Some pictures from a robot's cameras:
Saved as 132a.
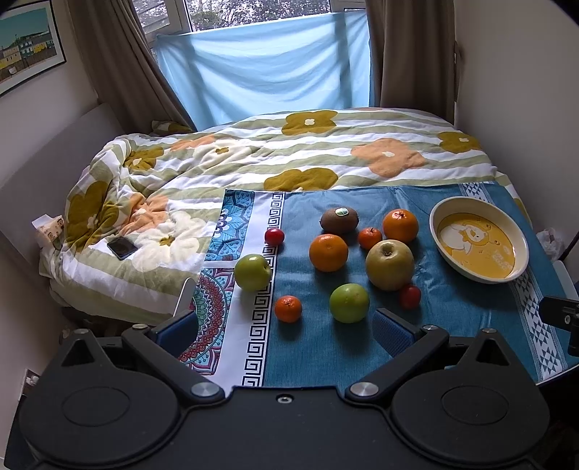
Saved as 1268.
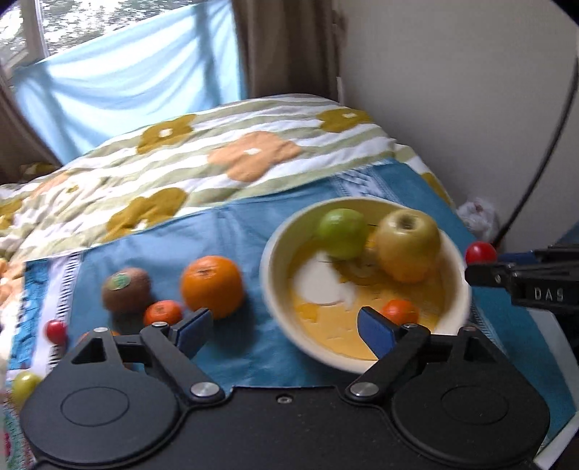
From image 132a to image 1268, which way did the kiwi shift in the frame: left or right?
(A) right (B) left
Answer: B
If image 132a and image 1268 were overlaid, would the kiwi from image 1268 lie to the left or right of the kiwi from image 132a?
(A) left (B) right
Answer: A
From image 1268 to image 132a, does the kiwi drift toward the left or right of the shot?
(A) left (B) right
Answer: B
